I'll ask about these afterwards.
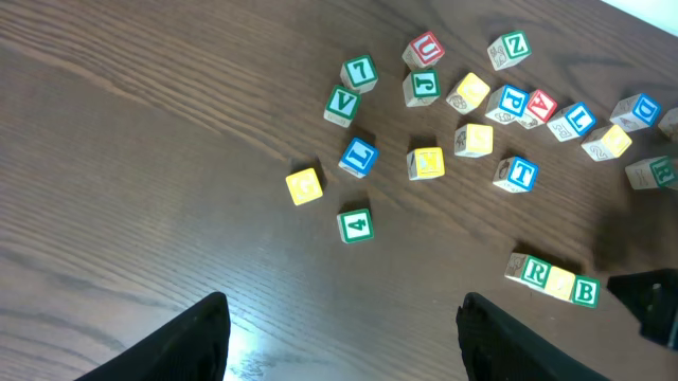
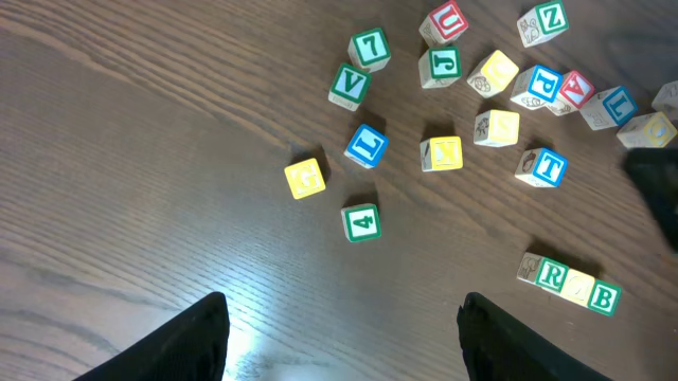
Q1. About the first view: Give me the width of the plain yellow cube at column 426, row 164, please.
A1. ~0.04 metres.

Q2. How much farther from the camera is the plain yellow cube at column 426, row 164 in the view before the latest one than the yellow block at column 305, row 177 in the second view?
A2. 0.05 metres.

